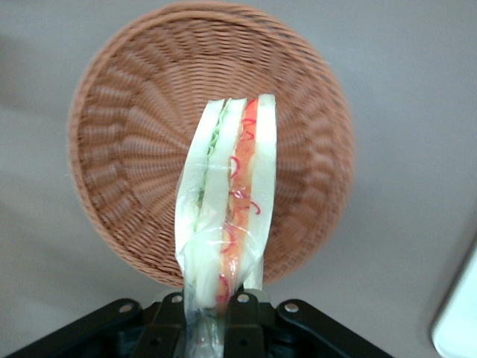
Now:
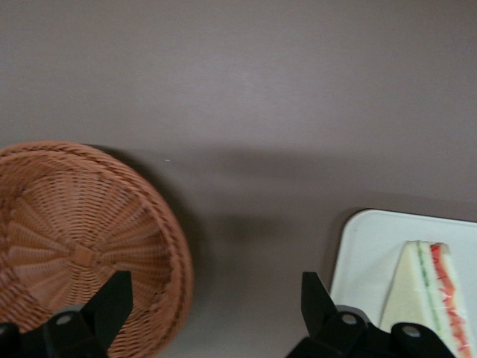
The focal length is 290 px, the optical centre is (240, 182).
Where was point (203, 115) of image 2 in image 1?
[383, 13]
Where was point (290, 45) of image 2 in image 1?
out of view
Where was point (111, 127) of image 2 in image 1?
[271, 13]
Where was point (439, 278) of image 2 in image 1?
out of view
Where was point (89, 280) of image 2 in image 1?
hidden
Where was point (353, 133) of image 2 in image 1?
out of view
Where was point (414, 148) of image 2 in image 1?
out of view
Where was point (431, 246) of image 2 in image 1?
out of view
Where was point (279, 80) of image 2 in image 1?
out of view
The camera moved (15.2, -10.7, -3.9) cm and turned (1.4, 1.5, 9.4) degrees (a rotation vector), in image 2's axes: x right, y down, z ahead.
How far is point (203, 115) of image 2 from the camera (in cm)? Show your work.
Same point in image 1: (383, 13)
Lens distortion: small
Corrected for the turn = (383, 13) rotated by (-1.4, -1.5, -9.4) degrees = (344, 4)
Disparity in x = 344 - 203 = 141 px
Pixels from centre = 344 - 240 = 104 px
Depth = (focal length * move right - pixels from centre * move ahead) / disparity = (290 * 15.2 - 104 * (-3.9)) / 141 = (4408 - (-405.6)) / 141 = 4813.6 / 141 = 34.1 cm
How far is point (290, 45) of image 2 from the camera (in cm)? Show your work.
Same point in image 1: out of view, so can't triangulate
Estimated depth ~ 31.9 cm
